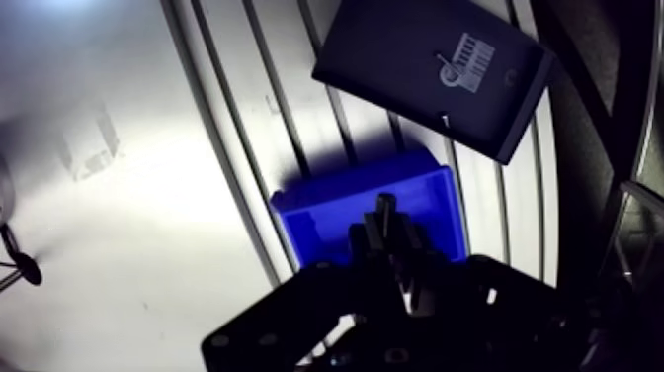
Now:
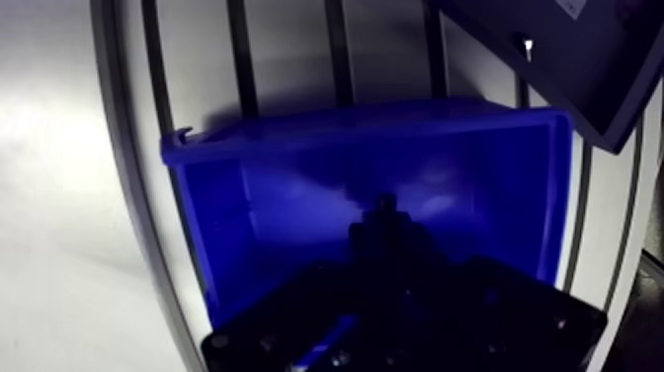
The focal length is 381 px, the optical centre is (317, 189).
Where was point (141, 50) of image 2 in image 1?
[240, 148]
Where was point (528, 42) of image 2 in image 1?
[444, 116]
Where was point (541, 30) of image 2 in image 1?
[455, 105]
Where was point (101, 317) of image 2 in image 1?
[228, 298]
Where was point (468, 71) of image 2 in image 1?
[415, 136]
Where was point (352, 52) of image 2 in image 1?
[353, 138]
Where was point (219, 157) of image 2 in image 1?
[305, 209]
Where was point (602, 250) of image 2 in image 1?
[523, 217]
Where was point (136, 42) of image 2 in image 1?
[236, 144]
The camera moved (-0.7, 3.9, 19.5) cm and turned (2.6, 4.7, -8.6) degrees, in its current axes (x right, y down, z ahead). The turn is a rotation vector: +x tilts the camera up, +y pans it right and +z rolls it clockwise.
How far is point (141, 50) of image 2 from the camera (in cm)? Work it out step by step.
Same point in image 1: (240, 148)
Lens distortion: too large to triangulate
Estimated depth ≈ 18.7 cm
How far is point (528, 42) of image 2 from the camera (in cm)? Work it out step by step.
Same point in image 1: (444, 116)
Lens distortion: too large to triangulate
Estimated depth ≈ 16.3 cm
